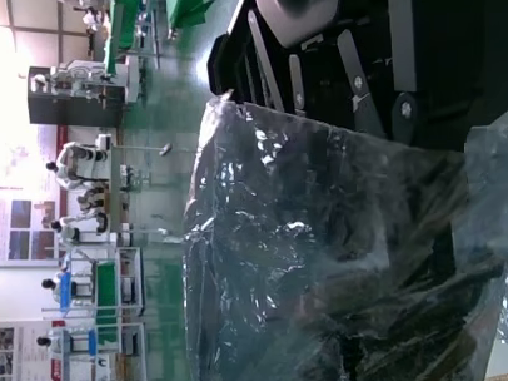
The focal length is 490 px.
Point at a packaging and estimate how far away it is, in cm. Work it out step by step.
Pixel: (349, 255)
Opposite edges: (186, 276), (495, 332)
Size in the image = sqrt((495 - 186)^2 + (332 - 276)^2) = 314 px
Real size: about 13.0 cm
Distance = focal length * real size / size in the image = 490 * 13.0 / 314 = 20.3 cm
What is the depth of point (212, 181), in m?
0.202
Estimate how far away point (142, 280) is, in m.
5.768
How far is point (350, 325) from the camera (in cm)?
19.3
